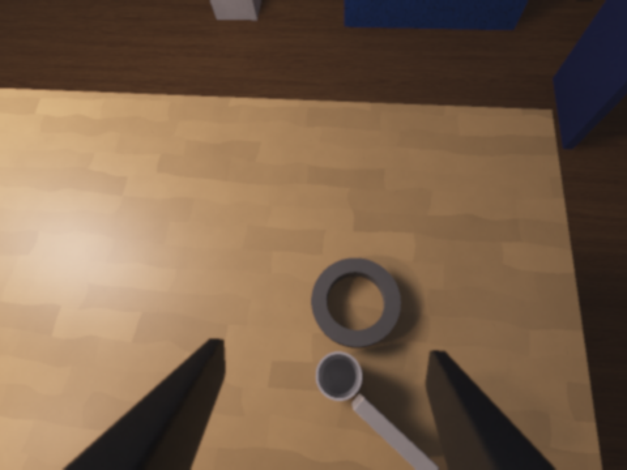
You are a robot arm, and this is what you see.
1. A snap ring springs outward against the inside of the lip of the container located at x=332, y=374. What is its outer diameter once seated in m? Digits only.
0.05
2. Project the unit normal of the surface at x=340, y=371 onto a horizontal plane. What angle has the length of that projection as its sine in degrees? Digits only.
0
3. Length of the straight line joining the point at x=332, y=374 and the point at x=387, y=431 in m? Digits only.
0.13
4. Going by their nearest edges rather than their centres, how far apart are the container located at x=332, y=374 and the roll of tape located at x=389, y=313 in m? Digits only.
0.01
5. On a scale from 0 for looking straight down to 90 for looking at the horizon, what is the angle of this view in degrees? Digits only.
21
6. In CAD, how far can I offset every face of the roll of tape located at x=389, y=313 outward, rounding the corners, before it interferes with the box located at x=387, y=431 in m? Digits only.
0.05
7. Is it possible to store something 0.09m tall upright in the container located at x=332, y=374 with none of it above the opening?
No.
